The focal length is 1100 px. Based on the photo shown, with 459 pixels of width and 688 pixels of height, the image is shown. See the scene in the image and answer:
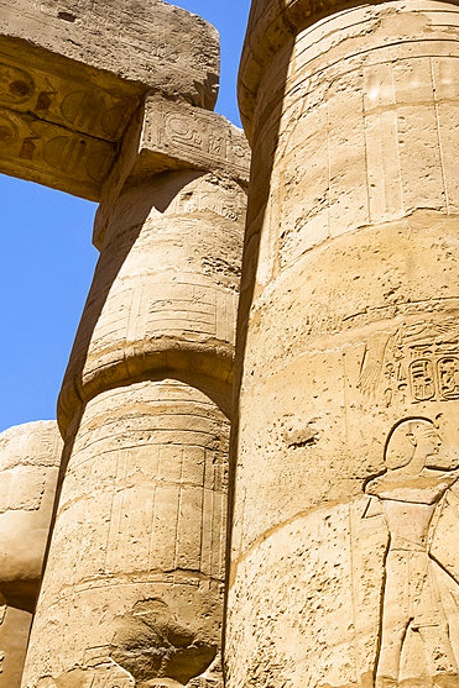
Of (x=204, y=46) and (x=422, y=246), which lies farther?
(x=204, y=46)

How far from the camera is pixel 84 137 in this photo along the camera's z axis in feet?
25.1

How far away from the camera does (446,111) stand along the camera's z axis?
3.40 m

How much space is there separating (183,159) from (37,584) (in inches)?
145

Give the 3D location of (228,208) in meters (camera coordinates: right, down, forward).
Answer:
(-0.01, -0.88, 7.09)

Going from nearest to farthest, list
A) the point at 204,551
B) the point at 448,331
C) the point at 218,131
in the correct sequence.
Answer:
1. the point at 448,331
2. the point at 204,551
3. the point at 218,131

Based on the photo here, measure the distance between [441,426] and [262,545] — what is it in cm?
60

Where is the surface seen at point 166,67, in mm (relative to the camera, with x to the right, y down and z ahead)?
(-428, -1882, 7433)

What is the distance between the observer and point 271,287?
3.52 m

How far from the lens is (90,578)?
5.71 metres

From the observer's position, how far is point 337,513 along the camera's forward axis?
2.77 m

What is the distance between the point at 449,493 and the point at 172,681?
322 centimetres

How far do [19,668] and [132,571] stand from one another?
323 cm

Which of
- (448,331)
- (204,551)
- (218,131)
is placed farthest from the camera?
(218,131)

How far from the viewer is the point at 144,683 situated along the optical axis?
5448 millimetres

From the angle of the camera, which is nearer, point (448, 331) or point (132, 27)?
point (448, 331)

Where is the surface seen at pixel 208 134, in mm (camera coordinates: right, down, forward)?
(-141, -1411, 7343)

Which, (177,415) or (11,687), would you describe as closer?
(177,415)

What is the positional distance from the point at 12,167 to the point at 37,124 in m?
0.45

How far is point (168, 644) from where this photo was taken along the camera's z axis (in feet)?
18.2

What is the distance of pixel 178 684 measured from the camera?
18.0ft

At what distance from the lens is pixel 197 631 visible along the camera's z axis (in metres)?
5.59

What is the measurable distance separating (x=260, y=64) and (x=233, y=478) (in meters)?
1.80
